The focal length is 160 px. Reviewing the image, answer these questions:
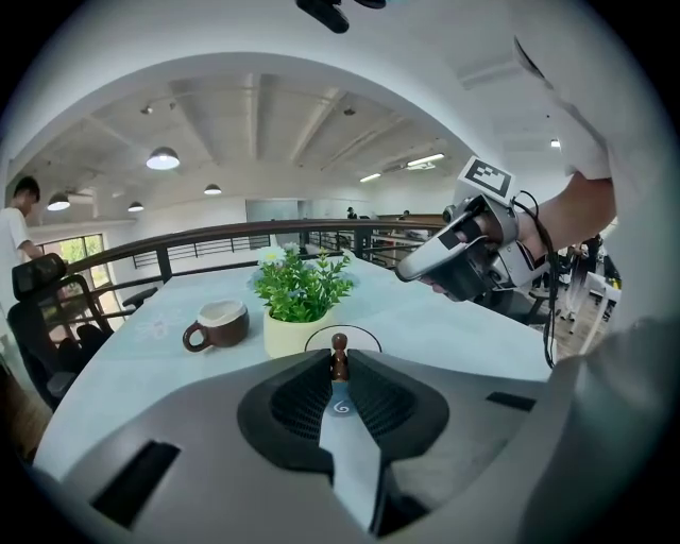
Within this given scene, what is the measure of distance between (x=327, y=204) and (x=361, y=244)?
18.259 feet

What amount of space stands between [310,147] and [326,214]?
255.3 centimetres

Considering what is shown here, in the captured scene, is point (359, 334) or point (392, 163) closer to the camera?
point (359, 334)

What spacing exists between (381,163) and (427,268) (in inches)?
255.13

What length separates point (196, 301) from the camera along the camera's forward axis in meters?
0.423

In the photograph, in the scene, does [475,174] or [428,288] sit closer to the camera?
[475,174]

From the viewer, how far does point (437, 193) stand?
15.432 ft

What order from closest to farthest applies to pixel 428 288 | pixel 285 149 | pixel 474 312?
pixel 474 312 → pixel 428 288 → pixel 285 149

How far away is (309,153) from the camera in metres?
4.847

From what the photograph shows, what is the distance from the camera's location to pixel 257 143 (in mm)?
3990

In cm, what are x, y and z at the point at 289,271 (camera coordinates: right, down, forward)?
(-7.9, 0.0, 24.5)

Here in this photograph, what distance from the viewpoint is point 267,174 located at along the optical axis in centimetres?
523.7

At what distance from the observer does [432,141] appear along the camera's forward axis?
10.845 feet

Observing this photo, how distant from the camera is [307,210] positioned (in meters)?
5.996

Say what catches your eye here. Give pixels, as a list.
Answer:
- spoon [339,353]
- person [13,230]
- black chair [48,303]

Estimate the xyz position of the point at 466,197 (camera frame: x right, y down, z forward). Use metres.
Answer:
(0.162, -0.095, 0.162)

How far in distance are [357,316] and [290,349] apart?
0.204 metres

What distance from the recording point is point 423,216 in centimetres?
526.4
